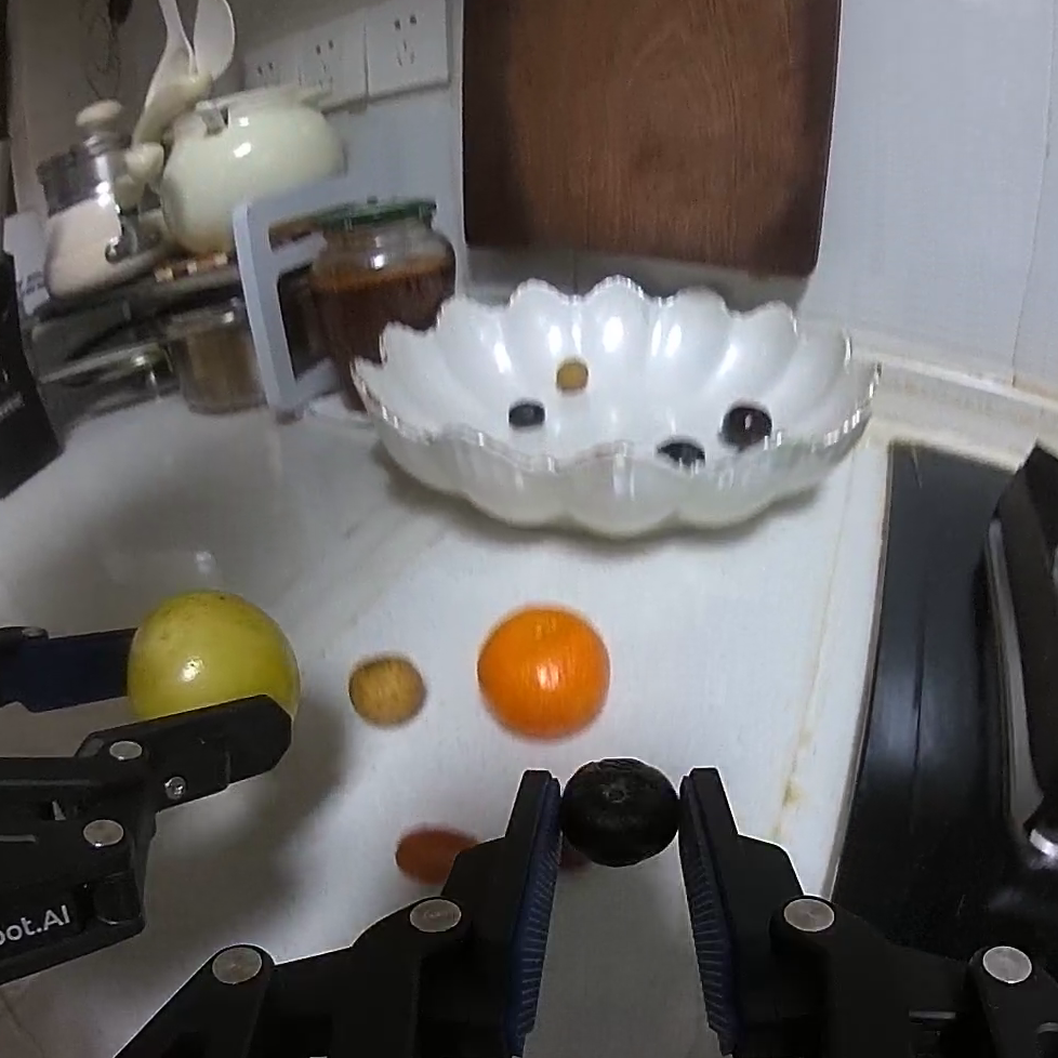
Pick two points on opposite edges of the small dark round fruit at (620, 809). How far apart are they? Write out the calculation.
Physical size ≈ 2.0 cm
Endpoints: (620, 759), (620, 865)
Apparent size = 865 - 759 = 106 px
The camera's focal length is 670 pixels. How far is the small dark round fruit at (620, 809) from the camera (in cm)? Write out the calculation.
Depth = focal length * physical size / apparent size = 670 * 2.0 / 106 = 12.6 cm
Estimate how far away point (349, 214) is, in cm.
35.3
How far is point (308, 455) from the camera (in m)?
0.400
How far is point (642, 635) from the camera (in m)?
0.269
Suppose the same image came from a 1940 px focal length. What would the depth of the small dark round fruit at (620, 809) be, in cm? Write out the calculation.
Depth = focal length * physical size / apparent size = 1940 * 2.0 / 106 = 36.6 cm
